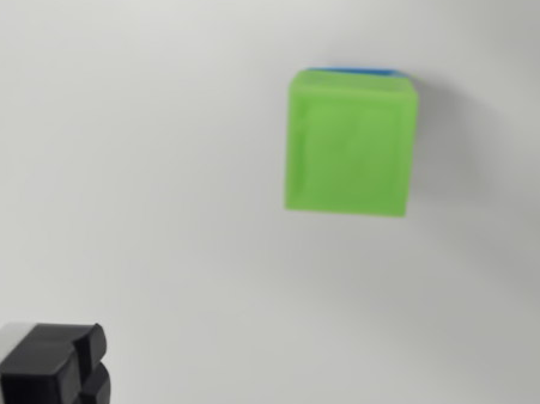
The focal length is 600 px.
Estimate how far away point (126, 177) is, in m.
0.37
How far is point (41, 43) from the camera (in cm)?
34.4
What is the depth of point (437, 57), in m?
0.34
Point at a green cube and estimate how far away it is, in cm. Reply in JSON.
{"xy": [352, 116], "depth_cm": 25.2}
